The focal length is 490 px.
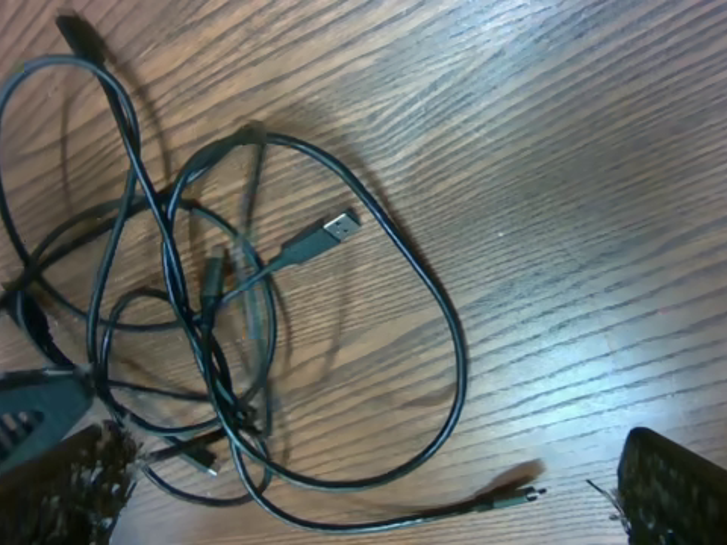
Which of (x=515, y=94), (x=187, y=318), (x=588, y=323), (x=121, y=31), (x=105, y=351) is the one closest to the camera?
(x=515, y=94)

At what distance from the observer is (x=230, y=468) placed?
0.33 metres

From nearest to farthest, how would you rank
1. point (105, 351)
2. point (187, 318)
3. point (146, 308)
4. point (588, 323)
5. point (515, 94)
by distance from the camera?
point (515, 94), point (588, 323), point (187, 318), point (146, 308), point (105, 351)

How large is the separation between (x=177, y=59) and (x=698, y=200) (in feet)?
0.74

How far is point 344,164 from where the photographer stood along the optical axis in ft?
0.72

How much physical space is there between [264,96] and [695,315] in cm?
20.5

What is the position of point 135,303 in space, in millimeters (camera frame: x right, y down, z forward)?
(-135, 18, 297)

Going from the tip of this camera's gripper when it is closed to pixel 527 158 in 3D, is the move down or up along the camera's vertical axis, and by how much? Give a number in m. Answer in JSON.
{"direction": "up", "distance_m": 0.080}

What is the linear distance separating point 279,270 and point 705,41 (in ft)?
0.65

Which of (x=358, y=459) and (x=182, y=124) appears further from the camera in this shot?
(x=358, y=459)

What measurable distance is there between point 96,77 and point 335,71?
0.417 feet

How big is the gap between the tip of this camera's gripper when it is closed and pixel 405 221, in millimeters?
138

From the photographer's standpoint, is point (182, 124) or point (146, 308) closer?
point (182, 124)

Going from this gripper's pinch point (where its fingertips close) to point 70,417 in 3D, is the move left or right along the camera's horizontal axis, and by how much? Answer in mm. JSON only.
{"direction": "left", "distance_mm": 115}

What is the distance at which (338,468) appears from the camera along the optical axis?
11.57 inches

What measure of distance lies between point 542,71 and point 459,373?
13.8cm

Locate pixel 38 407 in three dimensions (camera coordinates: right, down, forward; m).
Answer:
(-0.118, 0.049, 0.182)

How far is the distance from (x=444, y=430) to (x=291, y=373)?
89 mm

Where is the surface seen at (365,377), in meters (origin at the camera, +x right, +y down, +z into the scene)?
(0.002, 0.056, 0.261)

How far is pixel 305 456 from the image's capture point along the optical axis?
0.30 metres

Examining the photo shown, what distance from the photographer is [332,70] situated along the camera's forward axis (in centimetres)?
20.5

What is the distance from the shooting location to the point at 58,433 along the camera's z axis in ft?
0.61

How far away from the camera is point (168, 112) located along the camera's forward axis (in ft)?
0.78

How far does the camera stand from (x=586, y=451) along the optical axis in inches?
9.21

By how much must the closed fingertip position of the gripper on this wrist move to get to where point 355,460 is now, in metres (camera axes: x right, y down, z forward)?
(-0.008, 0.076, 0.193)

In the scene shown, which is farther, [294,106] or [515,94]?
[294,106]

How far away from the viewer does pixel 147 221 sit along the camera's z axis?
0.884 ft
